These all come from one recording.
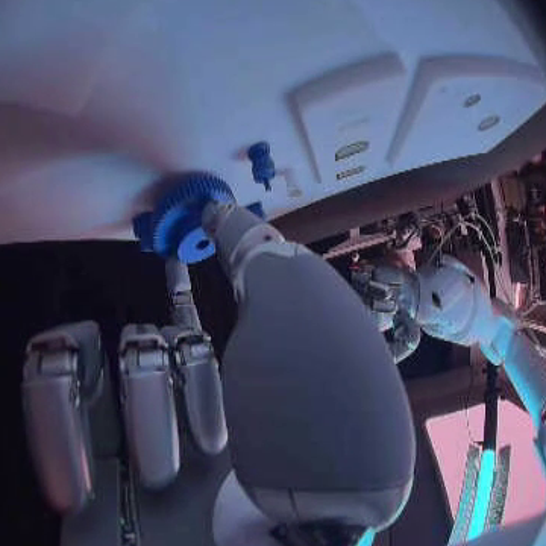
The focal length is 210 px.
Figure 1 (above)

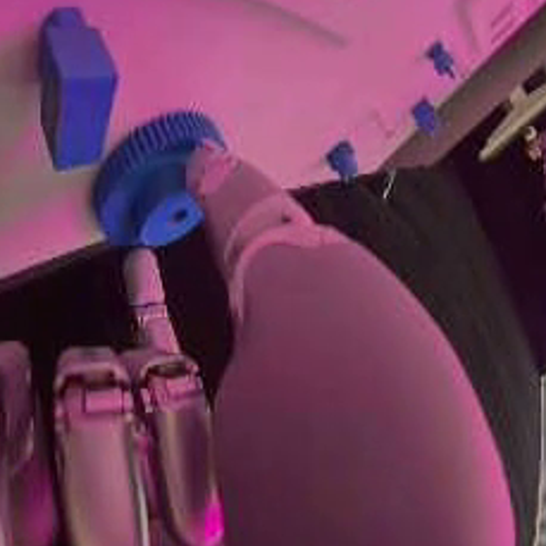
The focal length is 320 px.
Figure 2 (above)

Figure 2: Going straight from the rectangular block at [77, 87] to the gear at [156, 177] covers 6 cm.
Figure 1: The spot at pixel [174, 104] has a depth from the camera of 6 cm.
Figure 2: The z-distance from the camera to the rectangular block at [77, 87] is 5 cm.
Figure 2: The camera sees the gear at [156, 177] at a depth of 11 cm.
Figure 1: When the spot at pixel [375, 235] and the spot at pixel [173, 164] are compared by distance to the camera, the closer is the spot at pixel [173, 164].
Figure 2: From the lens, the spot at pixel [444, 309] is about 122 cm away.
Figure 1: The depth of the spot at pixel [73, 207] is 8 cm.
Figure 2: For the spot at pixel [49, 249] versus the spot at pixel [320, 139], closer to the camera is the spot at pixel [49, 249].
